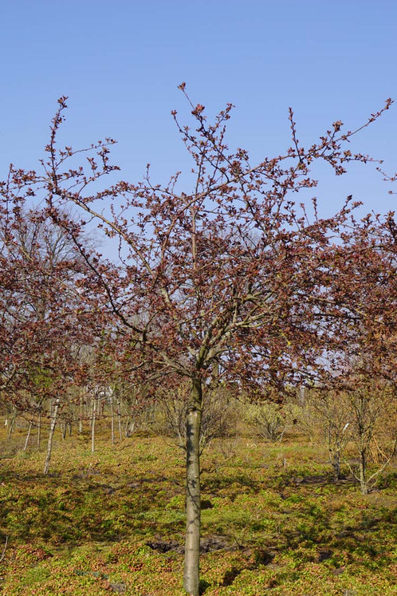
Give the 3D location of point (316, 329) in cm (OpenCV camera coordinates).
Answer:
(176, 46, 735)

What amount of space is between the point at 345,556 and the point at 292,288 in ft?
18.8

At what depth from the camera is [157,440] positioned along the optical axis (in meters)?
25.9

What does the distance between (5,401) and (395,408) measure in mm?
12847

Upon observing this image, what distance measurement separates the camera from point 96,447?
23.8 meters

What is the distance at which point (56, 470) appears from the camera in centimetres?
1769

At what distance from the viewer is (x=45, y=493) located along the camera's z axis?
1365 cm

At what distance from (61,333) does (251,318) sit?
3378 millimetres

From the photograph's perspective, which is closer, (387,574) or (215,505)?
(387,574)

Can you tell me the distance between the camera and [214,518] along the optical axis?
38.6 feet

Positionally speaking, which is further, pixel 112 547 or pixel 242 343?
pixel 112 547

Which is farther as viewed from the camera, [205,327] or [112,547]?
[112,547]

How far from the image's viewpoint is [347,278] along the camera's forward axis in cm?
633

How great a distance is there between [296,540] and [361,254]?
6656 mm

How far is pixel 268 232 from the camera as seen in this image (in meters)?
7.04

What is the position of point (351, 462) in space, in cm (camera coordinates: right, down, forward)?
(576, 616, 1851)

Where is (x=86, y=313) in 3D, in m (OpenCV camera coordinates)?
(-1.61, 0.22, 7.12)

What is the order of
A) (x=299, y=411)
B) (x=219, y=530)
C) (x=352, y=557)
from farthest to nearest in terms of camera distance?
(x=299, y=411)
(x=219, y=530)
(x=352, y=557)

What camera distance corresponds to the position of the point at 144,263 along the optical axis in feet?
25.6

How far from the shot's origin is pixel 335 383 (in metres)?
6.92

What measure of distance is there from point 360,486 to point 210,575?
7866mm

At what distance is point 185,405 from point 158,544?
6.45 m

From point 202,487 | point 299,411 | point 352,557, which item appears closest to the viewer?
point 352,557
